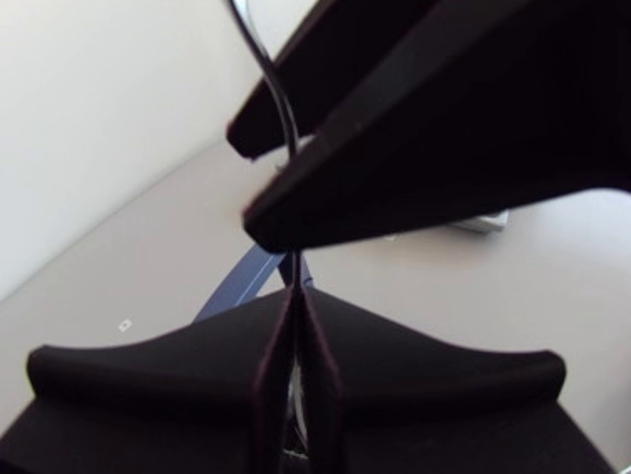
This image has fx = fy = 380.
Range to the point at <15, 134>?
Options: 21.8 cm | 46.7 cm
46.7 cm
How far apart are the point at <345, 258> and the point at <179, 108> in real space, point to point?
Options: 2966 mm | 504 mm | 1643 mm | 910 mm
504 mm
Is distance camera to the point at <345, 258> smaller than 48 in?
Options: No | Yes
Yes
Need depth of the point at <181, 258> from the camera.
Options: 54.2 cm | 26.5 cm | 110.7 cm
54.2 cm
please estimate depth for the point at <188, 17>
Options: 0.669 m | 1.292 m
0.669 m
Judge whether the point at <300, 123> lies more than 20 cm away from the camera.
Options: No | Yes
No
